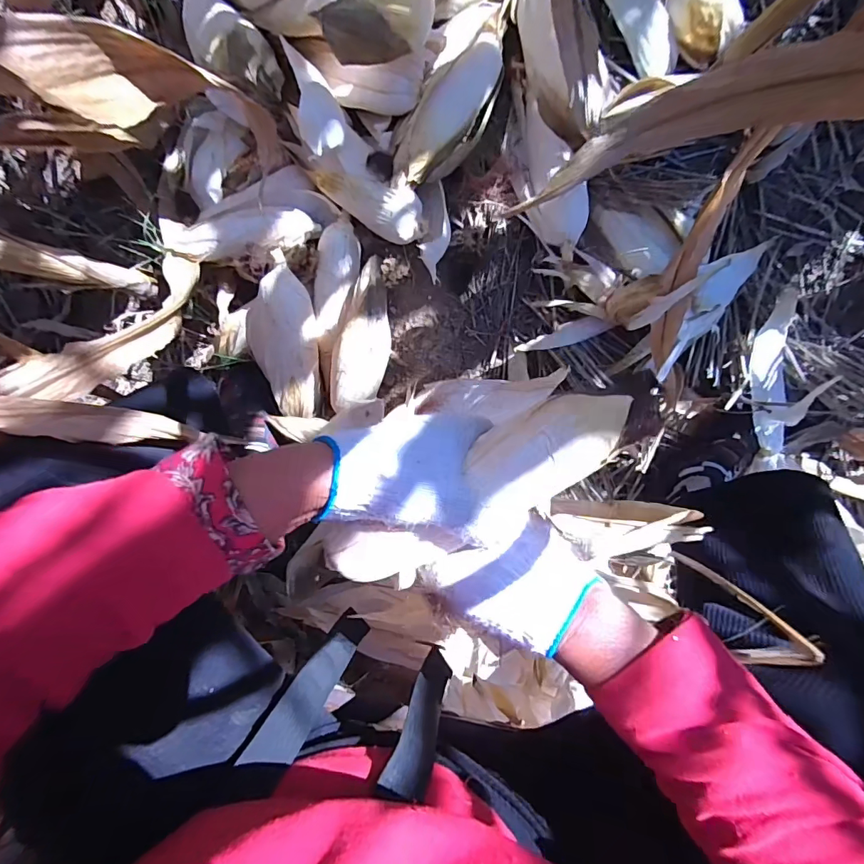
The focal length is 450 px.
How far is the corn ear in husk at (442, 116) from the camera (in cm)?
52.6
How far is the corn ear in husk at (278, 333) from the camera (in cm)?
58.2
